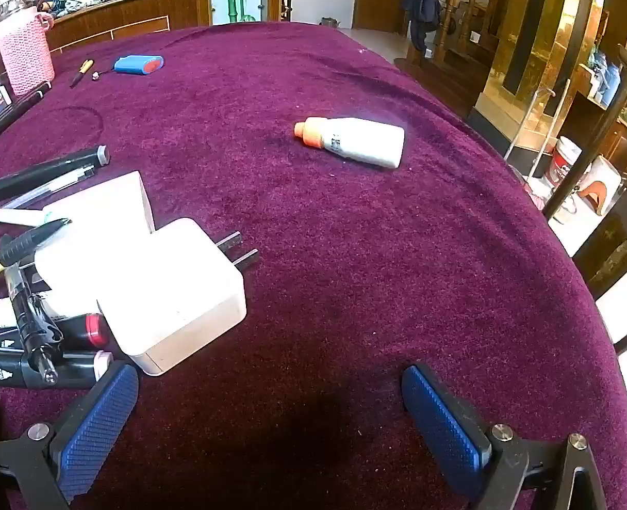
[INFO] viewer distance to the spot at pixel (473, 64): 2201 millimetres
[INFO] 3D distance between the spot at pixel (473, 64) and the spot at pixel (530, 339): 3024 millimetres
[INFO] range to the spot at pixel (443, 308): 138 millimetres
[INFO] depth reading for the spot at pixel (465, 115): 1963 millimetres
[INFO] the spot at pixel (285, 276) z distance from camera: 139 millimetres
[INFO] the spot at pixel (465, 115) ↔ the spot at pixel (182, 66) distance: 2228 millimetres
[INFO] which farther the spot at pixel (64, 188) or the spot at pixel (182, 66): the spot at pixel (182, 66)
